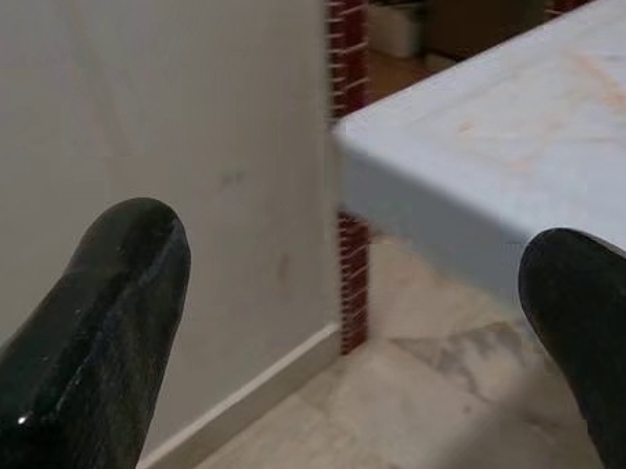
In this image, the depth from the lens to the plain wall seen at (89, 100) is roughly 0.55 m.
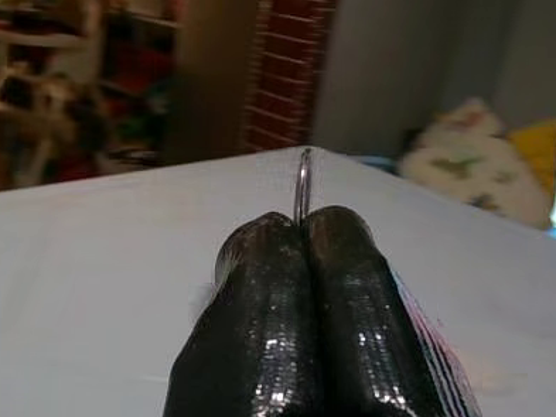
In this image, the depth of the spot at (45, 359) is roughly 0.28 m.
